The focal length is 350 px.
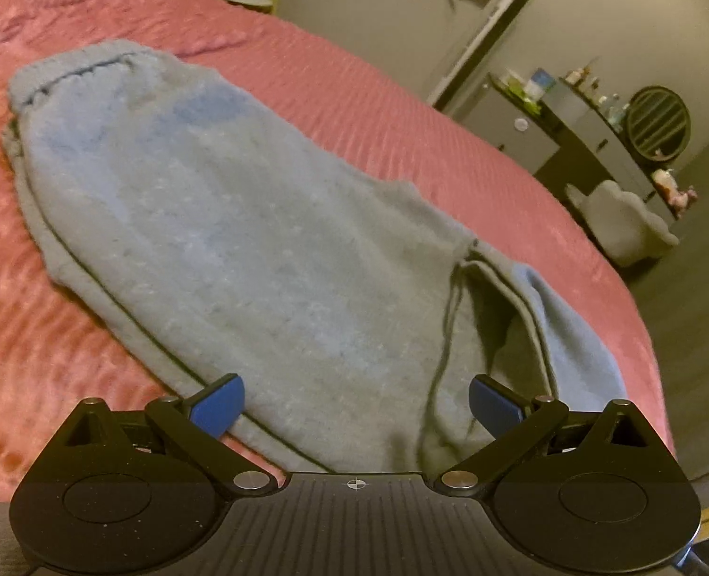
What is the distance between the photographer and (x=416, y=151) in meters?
0.443

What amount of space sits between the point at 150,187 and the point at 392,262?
168mm

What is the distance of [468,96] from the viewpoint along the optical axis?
1.403 m

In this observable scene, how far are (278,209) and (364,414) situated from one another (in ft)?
0.447

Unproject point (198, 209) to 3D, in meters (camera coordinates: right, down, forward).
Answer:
(-0.094, -0.048, 0.198)

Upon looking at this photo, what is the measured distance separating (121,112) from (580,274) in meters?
0.659

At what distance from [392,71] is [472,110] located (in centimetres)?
54.1

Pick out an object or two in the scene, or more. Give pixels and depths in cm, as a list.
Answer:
- pink bed (401, 113): 49.5 cm
- pants (240, 226): 20.5 cm

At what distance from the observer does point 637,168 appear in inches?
47.91

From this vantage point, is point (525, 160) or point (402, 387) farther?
point (525, 160)

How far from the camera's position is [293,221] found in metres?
0.224

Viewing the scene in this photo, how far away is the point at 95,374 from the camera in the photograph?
5.56 inches

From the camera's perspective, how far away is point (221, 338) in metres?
0.163

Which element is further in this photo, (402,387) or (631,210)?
(631,210)

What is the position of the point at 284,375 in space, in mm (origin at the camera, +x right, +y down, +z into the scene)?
(-34, 43, 170)

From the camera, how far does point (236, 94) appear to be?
266 millimetres

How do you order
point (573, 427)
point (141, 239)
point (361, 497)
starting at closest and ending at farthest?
point (361, 497)
point (573, 427)
point (141, 239)

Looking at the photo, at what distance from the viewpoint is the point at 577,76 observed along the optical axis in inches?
49.63
